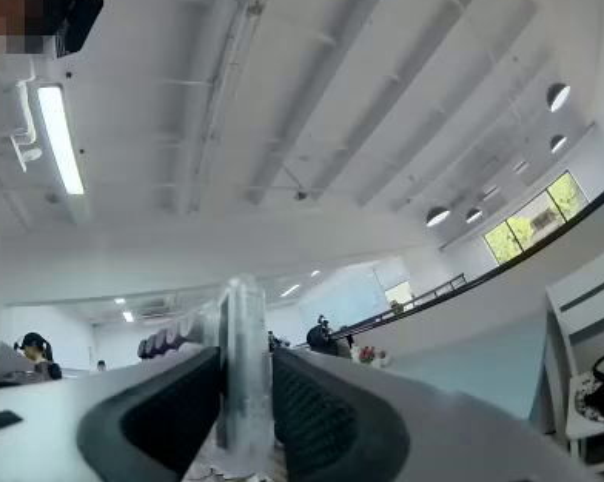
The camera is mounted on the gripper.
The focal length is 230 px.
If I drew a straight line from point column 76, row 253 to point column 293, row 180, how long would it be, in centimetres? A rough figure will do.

356cm

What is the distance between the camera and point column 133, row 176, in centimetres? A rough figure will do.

236cm

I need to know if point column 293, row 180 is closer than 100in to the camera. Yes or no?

No

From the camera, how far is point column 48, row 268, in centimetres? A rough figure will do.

181cm

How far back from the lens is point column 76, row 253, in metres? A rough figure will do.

2.10m

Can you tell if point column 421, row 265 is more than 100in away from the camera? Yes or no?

Yes

